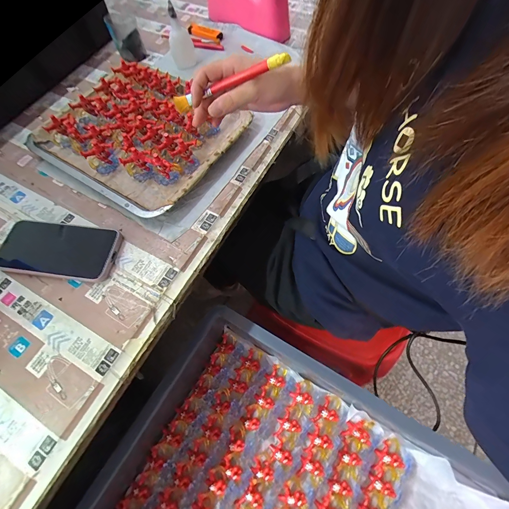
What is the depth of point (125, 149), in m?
0.391
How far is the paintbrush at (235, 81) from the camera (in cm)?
29.4
